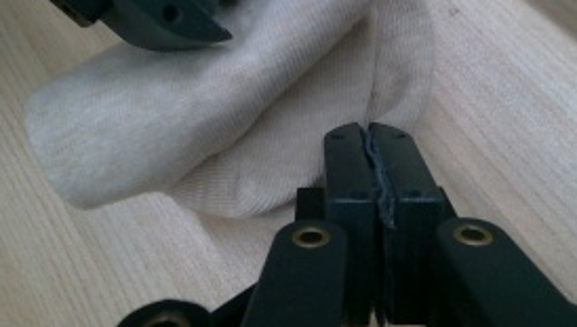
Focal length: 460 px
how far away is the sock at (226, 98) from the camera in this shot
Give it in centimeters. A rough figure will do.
8

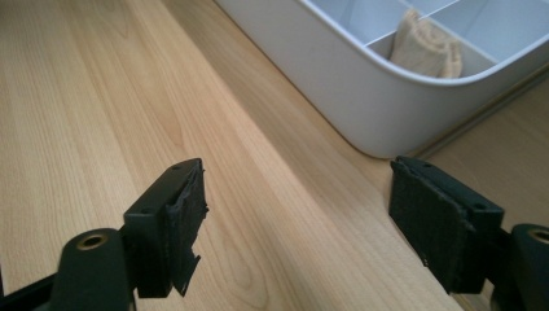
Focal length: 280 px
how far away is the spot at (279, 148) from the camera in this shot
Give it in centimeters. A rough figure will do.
20

